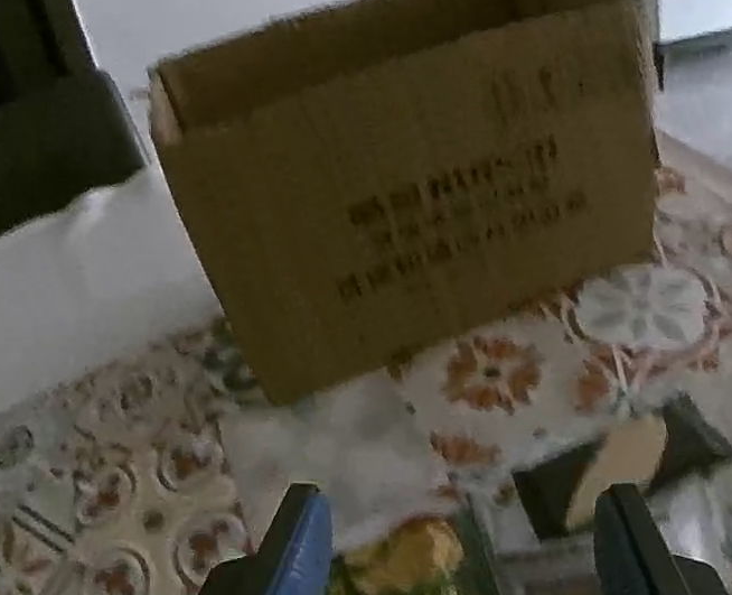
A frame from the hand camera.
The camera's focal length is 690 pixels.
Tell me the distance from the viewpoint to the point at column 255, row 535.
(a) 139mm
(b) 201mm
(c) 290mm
c

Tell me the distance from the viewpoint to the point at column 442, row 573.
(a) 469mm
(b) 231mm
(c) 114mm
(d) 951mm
b

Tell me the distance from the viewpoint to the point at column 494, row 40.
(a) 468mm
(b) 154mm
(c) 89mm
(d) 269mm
d

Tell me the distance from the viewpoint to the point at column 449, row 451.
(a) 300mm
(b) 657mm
a

